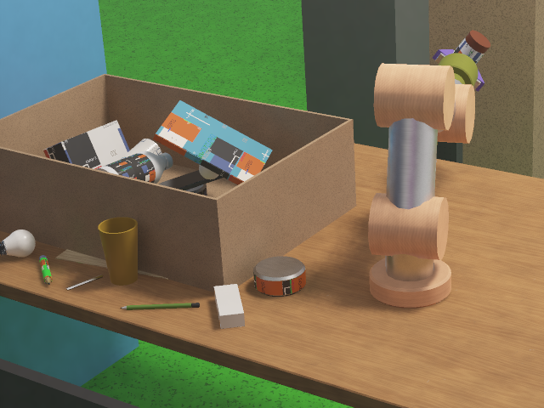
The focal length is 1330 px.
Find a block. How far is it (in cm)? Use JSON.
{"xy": [229, 306], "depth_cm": 208.0}
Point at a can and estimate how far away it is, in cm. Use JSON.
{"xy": [280, 276], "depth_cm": 213.7}
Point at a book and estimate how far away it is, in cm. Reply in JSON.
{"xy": [212, 144], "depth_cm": 238.5}
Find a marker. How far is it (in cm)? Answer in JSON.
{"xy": [45, 269], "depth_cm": 226.1}
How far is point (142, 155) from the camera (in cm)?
235.1
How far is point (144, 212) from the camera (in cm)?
220.5
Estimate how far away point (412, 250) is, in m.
2.060
